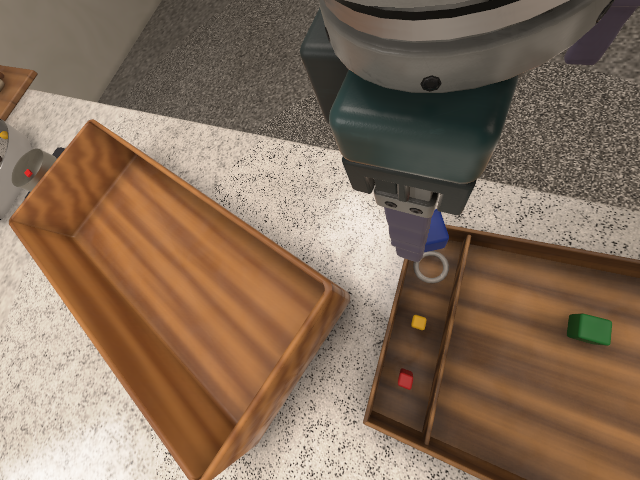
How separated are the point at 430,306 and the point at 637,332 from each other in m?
0.217

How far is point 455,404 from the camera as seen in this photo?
0.337 m

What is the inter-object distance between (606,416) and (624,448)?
0.097ft

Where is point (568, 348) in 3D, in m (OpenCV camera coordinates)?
(0.291, 0.127, 0.322)

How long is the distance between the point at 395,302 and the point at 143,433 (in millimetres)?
466

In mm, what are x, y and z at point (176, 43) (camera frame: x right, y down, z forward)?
(-1199, -1642, 2294)

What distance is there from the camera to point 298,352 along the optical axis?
323 millimetres

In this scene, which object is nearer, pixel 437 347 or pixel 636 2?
pixel 636 2

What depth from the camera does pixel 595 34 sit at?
0.156m

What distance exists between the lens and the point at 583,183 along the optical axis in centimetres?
112.5

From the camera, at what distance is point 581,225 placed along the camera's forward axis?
35.9 cm

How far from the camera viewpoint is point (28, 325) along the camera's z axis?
603mm

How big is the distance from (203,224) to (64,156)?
12.46 inches

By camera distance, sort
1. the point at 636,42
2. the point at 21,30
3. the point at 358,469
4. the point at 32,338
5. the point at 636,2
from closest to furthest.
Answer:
the point at 636,2 < the point at 358,469 < the point at 32,338 < the point at 636,42 < the point at 21,30

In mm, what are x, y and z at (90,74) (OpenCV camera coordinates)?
(-1910, -1377, 2285)

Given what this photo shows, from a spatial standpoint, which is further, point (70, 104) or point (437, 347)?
point (70, 104)

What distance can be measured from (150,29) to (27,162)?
2672 millimetres

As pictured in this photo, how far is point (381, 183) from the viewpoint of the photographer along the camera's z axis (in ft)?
0.309

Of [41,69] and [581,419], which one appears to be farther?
[41,69]

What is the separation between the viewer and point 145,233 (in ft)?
1.864

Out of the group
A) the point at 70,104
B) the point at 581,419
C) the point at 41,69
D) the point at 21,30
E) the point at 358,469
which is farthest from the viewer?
the point at 41,69

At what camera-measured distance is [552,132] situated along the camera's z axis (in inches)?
47.97

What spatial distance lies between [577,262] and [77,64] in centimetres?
325.3
